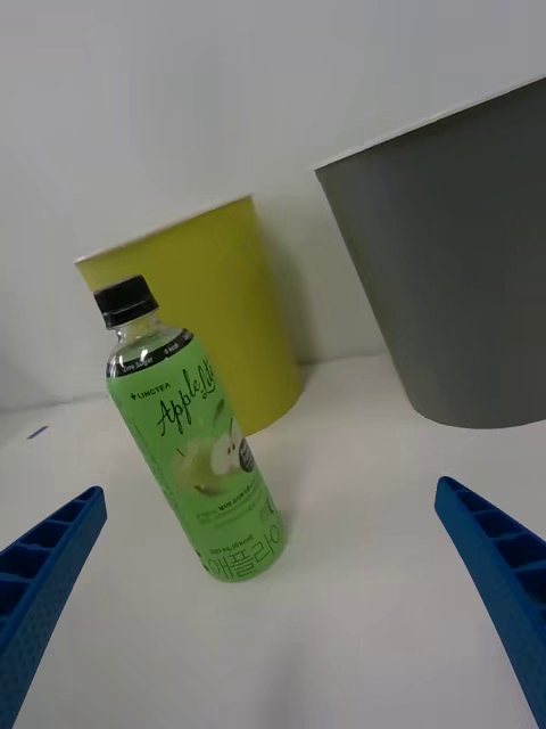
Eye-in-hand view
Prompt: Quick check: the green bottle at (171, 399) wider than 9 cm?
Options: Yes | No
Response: No

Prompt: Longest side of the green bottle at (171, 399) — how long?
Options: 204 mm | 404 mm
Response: 204 mm

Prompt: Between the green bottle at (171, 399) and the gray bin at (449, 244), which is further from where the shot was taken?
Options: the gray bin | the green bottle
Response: the gray bin

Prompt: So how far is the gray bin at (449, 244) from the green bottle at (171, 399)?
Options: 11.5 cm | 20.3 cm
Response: 20.3 cm

